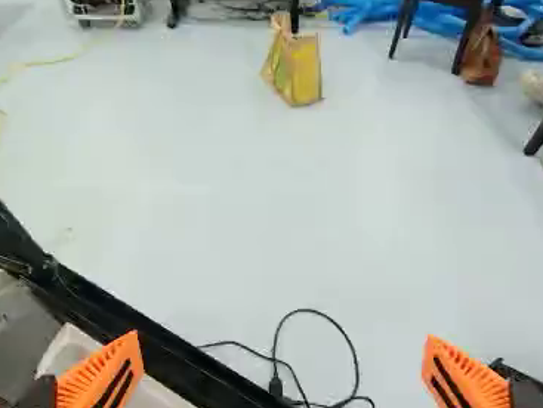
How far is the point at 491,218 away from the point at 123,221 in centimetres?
158.0

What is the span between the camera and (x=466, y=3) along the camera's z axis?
2.154 meters

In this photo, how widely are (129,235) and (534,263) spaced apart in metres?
1.627

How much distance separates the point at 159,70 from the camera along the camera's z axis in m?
2.383

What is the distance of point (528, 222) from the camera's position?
1527mm

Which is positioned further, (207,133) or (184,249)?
(207,133)

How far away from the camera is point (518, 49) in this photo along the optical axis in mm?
2691

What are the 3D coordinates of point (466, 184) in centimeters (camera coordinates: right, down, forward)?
(92.7, -8.9, 169.0)

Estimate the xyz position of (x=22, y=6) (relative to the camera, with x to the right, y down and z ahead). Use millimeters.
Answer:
(-1933, -1513, 3066)

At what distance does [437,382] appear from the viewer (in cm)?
15.2

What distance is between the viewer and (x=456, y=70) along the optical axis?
8.062 feet

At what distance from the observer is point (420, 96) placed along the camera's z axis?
2.261 metres

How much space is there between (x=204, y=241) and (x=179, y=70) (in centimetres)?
141.3

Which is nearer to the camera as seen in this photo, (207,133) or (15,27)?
(207,133)

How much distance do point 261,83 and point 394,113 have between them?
0.809 m

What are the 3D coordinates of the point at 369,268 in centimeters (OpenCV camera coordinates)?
(37.6, 24.9, 132.8)

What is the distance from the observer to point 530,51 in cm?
269.3

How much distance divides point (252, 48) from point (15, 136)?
5.114 feet

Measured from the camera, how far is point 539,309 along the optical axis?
1215mm

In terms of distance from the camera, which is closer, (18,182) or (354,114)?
(18,182)

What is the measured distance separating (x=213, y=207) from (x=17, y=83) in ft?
5.158

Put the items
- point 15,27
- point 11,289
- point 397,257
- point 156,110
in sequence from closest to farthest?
point 11,289, point 397,257, point 156,110, point 15,27

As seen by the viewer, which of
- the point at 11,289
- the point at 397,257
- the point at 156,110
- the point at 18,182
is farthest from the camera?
the point at 156,110
